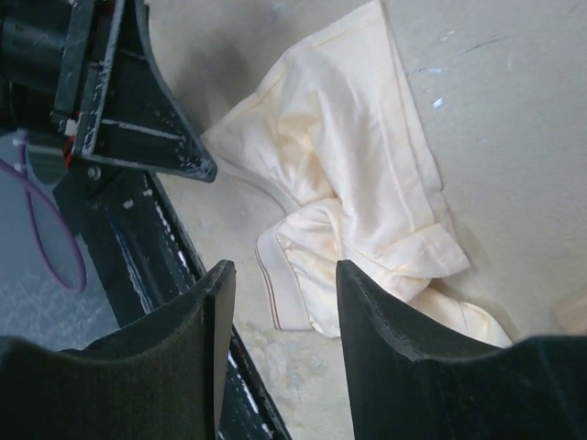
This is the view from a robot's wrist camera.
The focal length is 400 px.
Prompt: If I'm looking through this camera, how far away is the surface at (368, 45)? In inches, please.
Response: The camera is separated from the surface at (368, 45) by 11.1 inches.

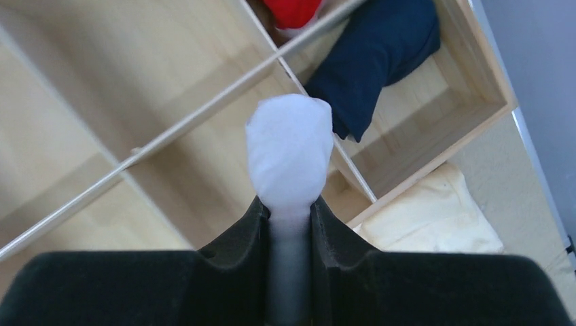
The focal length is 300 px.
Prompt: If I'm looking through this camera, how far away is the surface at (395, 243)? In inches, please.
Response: The camera is separated from the surface at (395, 243) by 9.9 inches.

